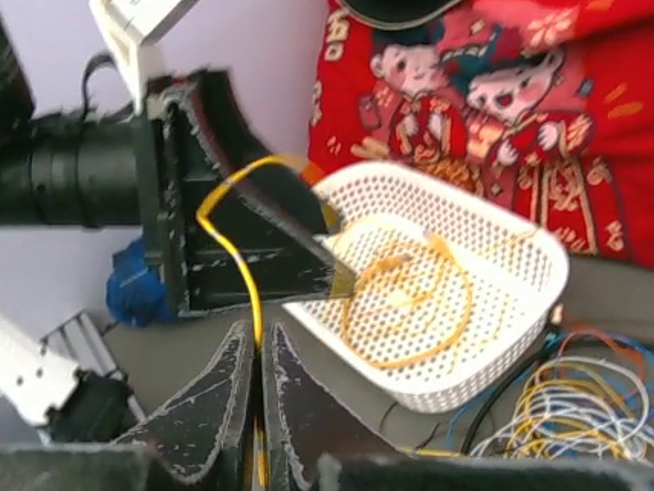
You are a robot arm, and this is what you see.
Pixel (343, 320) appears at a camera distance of 74 centimeters.
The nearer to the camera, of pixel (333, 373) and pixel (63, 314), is pixel (333, 373).
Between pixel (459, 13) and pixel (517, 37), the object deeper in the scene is pixel (459, 13).
